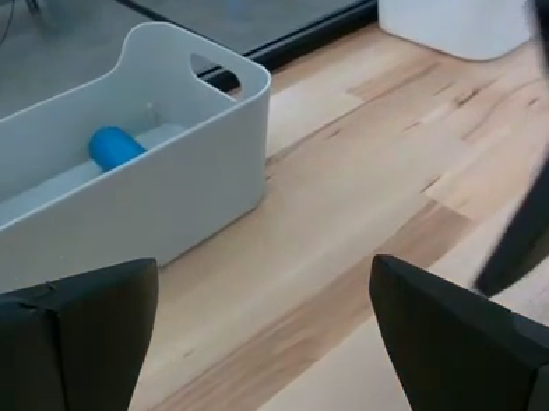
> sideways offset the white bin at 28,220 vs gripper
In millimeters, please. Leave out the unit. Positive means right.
-88
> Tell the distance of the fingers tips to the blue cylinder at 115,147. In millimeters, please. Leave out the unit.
228
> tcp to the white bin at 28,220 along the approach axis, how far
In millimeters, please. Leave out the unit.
72
